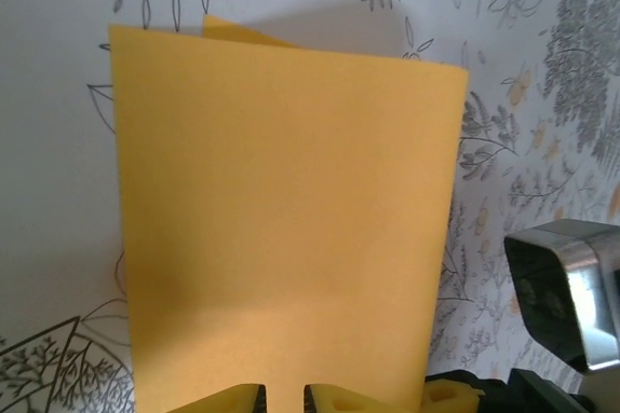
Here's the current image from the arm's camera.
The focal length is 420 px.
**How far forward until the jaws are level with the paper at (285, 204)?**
Looks like 0.035 metres.

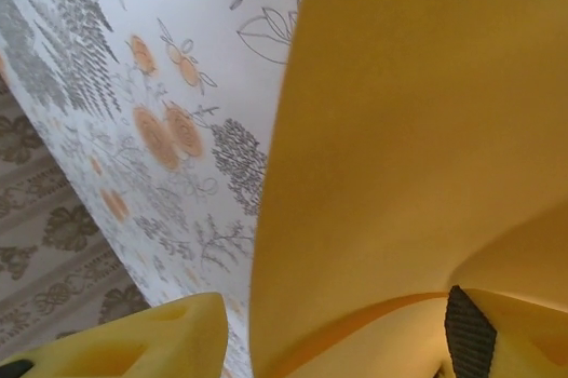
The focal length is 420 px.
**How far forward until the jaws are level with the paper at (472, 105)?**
Looks like 0.019 metres.

